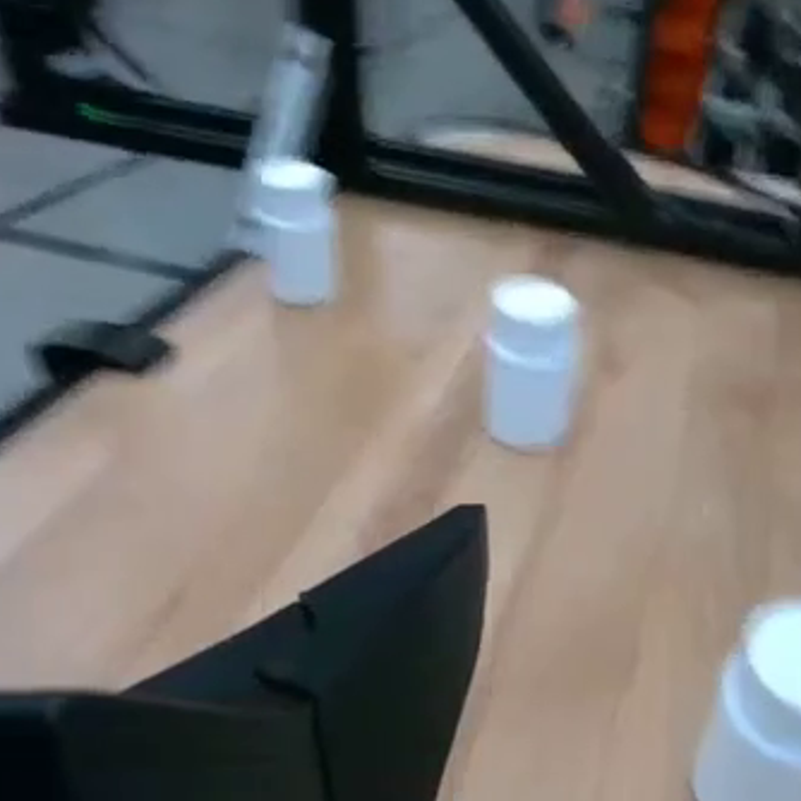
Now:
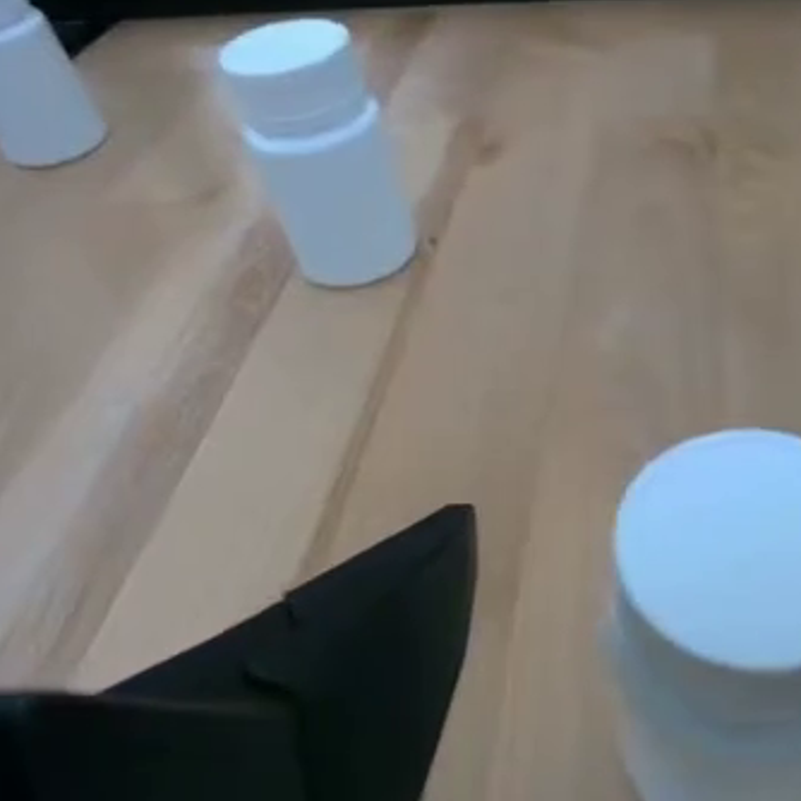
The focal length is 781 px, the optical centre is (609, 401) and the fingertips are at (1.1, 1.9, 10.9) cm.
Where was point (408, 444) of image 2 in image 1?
[560, 570]
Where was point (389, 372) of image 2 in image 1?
[546, 517]
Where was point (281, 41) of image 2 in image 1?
[534, 299]
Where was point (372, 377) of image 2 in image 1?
[535, 518]
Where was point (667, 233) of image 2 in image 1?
[737, 458]
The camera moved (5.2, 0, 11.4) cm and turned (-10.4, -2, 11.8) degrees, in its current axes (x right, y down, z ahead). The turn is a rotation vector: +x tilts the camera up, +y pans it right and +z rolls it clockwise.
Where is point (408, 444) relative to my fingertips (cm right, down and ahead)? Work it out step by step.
In image 1: (560, 570)
Lens distortion: small
Without the rotation = (560, 570) rotated by (10.4, 2, -11.8) degrees = (608, 430)
Parallax in x = 608 − 408 = 200 px
Pixels from centre = 608 − 609 = -1 px
Depth = (focal length × move right − pixels from centre × move ahead) ÷ parallax = (781 × 5.2 − (-1) × 11.4) ÷ 200 = (4061.2 − (-11.4)) ÷ 200 = 4072.6 ÷ 200 = 20.4 cm
Right of the camera = (x − centre x) × depth ÷ focal length = (408 − 609) × 20.4 ÷ 781 = -5.3 cm
Down from the camera = (y − centre y) × depth ÷ focal length = (444 − 401) × 20.4 ÷ 781 = 1.1 cm
Offset = (right, down, depth) − fingertips = (-5.3, 1.1, 20.4) − (1.1, 1.9, 10.9) = (-6.4, -0.8, 9.5) cm
Would closing now pinch that exact spot? no
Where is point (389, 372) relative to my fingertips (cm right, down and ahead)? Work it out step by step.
In image 1: (546, 517)
Lens distortion: small
Without the rotation = (546, 517) rotated by (10.4, 2, -11.8) degrees = (584, 383)
Parallax in x = 584 − 389 = 195 px
Pixels from centre = 584 − 609 = -25 px
Depth = (focal length × move right − pixels from centre × move ahead) ÷ parallax = (781 × 5.2 − (-25) × 11.4) ÷ 195 = (4061.2 − (-285)) ÷ 195 = 4346.2 ÷ 195 = 22.3 cm
Right of the camera = (x − centre x) × depth ÷ focal length = (389 − 609) × 22.3 ÷ 781 = -6.3 cm
Down from the camera = (y − centre y) × depth ÷ focal length = (372 − 401) × 22.3 ÷ 781 = -0.8 cm
Offset = (right, down, depth) − fingertips = (-6.3, -0.8, 22.3) − (1.1, 1.9, 10.9) = (-7.4, -2.7, 11.4) cm
Would closing now pinch that exact spot? no
